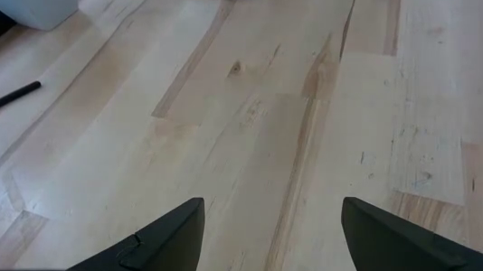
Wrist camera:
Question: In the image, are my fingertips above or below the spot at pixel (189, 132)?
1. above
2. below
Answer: 2. below

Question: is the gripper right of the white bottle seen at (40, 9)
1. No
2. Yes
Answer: 2. Yes

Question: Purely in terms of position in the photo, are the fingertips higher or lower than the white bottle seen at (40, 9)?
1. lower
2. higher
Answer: 1. lower

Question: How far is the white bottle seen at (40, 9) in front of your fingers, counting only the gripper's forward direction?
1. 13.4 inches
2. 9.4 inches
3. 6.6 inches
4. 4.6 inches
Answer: 2. 9.4 inches

